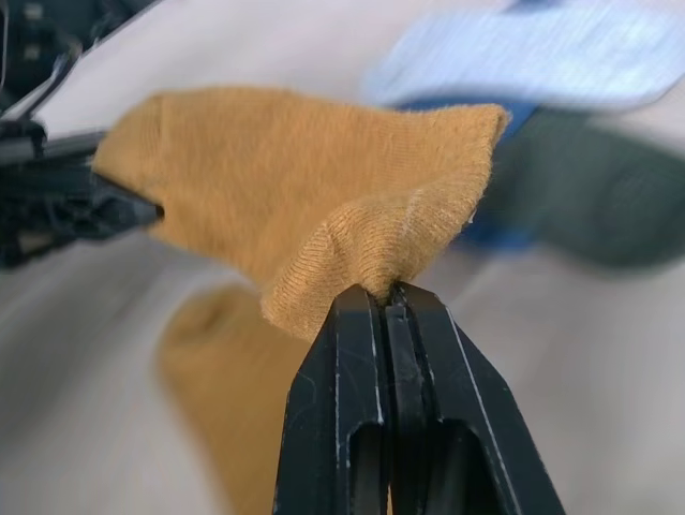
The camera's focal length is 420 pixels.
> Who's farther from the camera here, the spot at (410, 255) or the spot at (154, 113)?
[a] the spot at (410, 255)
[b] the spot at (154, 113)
[b] the spot at (154, 113)
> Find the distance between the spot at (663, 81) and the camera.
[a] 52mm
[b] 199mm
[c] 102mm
[b] 199mm
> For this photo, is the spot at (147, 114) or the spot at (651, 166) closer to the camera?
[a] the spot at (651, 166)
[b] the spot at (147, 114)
[b] the spot at (147, 114)
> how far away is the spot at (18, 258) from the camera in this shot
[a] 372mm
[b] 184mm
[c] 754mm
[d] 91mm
[b] 184mm
